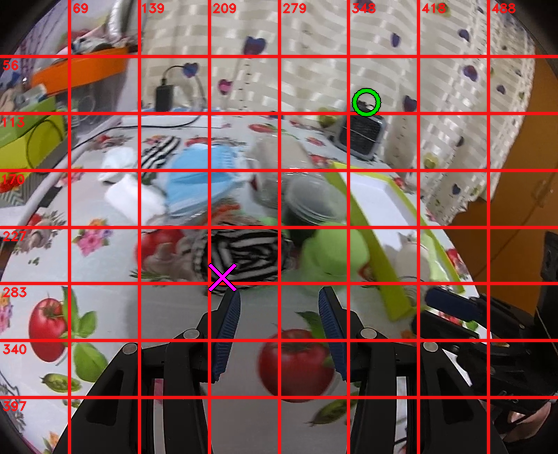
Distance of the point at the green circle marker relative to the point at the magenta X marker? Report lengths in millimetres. 659
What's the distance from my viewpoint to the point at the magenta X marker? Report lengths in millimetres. 171
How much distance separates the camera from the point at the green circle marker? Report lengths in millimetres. 531
